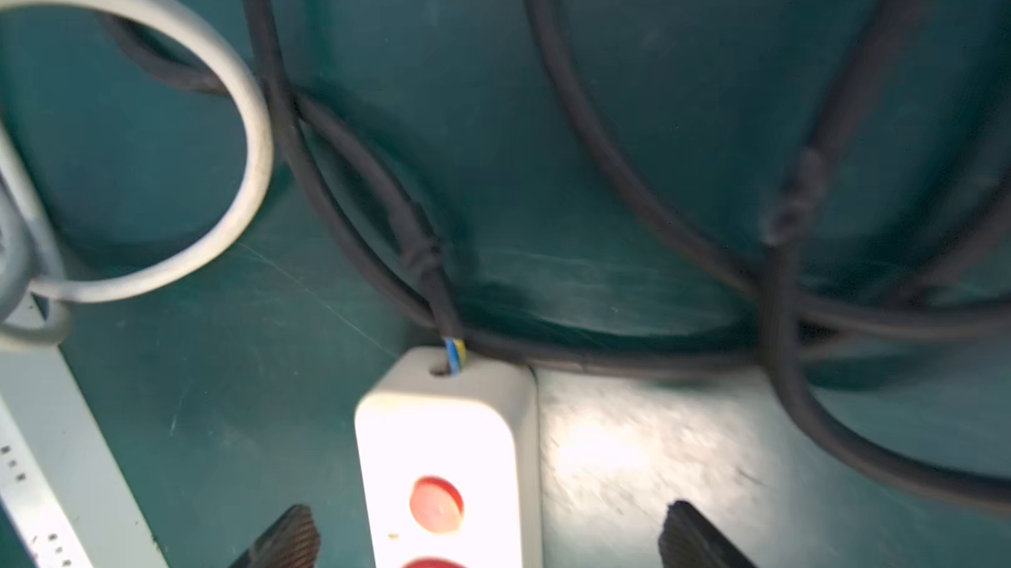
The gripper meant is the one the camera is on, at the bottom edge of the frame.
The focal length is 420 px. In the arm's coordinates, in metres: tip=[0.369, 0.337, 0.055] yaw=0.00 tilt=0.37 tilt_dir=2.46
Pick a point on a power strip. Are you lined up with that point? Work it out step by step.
Power strip: at (448, 433)
Going straight down, the gripper lands at: (496, 501)
Gap right in the picture ≈ -0.013 m
Gap up in the picture ≈ 0.017 m
Picture right, in the arm's axes = (cos(yaw), sin(yaw)) = (cos(0.00), sin(0.00)) = (1.000, 0.000)
Picture up, in the arm's axes = (-sin(yaw), cos(yaw)) = (0.000, 1.000)
Move = gap right * picture right + gap up * picture up = -0.013 * (1.000, 0.000) + 0.017 * (0.000, 1.000) = (-0.013, 0.017) m
Goal = tip + move = (0.369, 0.337) + (-0.013, 0.017) = (0.356, 0.354) m
Distance to move = sqrt((-0.013)^2 + 0.017^2) = 0.021 m
Lined up (within 0.02 m)? 0.021 >= 0.02, so no
